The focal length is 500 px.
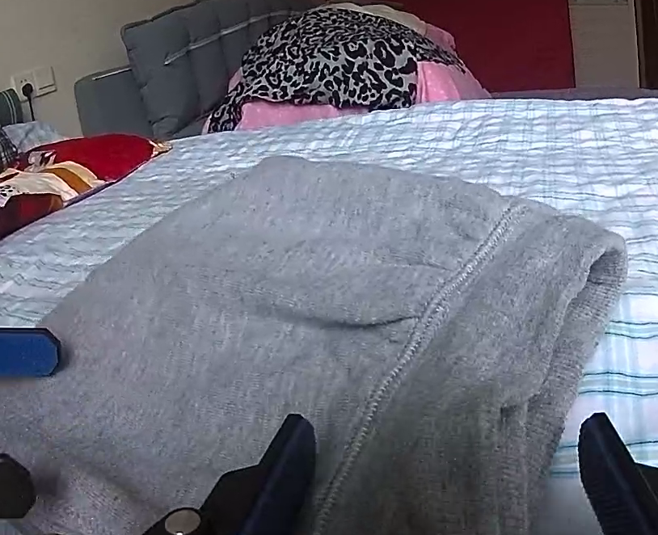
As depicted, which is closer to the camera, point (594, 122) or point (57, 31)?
point (594, 122)

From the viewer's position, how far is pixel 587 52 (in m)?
3.22

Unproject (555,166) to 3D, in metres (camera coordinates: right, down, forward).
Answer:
(0.237, -0.112, 0.486)

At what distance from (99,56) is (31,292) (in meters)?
1.48

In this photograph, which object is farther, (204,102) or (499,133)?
(204,102)

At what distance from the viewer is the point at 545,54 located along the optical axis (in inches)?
122.30

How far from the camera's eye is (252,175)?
26.1 cm

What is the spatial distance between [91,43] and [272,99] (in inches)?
33.47

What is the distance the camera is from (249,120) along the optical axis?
1305 millimetres

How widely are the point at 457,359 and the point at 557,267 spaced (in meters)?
0.05

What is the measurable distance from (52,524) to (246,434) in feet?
0.22

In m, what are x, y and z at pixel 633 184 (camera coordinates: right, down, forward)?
(0.272, -0.081, 0.389)

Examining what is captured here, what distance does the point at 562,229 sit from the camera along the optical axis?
0.528ft

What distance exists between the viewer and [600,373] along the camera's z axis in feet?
0.52

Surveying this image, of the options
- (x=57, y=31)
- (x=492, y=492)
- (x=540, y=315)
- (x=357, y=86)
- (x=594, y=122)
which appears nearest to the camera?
(x=492, y=492)

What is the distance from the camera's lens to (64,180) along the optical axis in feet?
2.63

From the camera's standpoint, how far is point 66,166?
2.762 ft

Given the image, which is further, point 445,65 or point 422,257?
point 445,65

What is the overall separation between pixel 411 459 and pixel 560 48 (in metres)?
3.71

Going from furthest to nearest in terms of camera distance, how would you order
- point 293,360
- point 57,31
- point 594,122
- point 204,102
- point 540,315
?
1. point 204,102
2. point 57,31
3. point 594,122
4. point 293,360
5. point 540,315

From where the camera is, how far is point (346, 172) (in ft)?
0.77

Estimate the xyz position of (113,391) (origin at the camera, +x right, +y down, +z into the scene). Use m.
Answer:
(-0.082, 0.044, 0.170)

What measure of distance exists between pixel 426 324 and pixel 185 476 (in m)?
0.09
